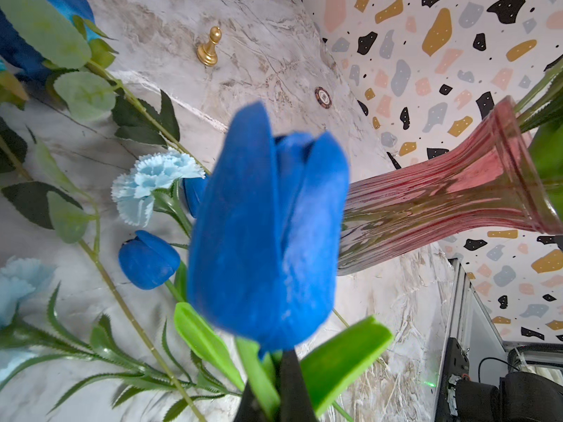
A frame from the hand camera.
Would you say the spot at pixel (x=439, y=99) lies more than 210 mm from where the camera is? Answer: Yes
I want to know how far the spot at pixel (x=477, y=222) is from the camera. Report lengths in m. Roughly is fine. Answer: 0.18 m
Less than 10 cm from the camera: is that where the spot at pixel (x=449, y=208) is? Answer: No
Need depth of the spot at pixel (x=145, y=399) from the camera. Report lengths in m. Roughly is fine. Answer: 0.17 m
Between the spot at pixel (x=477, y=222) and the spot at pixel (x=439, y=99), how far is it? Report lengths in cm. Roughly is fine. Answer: 40 cm
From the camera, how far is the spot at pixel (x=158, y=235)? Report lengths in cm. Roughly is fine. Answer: 21 cm
